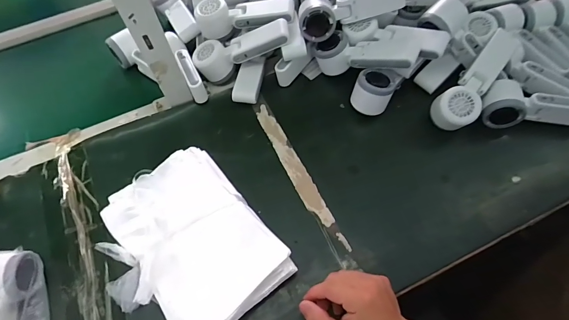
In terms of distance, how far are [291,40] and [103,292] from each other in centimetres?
45.1

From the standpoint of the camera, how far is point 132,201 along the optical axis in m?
0.436

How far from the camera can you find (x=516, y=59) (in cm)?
52.9

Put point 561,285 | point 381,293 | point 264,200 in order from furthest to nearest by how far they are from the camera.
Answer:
point 561,285, point 264,200, point 381,293

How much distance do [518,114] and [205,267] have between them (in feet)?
1.569

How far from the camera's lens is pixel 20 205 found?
1.682ft

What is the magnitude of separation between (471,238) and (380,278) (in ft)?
0.497

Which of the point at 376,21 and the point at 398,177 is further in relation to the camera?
the point at 376,21

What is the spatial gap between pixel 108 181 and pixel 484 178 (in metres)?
0.552

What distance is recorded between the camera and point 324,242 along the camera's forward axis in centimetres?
46.2

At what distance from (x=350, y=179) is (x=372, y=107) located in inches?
4.58

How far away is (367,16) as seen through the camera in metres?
0.550

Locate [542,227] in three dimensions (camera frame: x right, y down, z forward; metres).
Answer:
(0.496, 0.129, 0.662)

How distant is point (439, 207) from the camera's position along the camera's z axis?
0.456m

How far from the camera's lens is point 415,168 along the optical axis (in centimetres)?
49.5

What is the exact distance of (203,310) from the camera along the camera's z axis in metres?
0.379

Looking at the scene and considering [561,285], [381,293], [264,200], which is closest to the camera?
[381,293]

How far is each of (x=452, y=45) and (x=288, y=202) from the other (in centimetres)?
37.0

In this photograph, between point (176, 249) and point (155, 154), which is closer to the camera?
point (176, 249)

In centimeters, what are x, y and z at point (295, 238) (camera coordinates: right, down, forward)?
(1.5, 10.7, 46.9)

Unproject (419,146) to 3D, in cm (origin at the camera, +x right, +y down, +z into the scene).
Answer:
(21.0, -2.0, 53.5)

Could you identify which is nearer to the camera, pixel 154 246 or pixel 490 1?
pixel 154 246

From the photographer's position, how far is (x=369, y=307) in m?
0.358
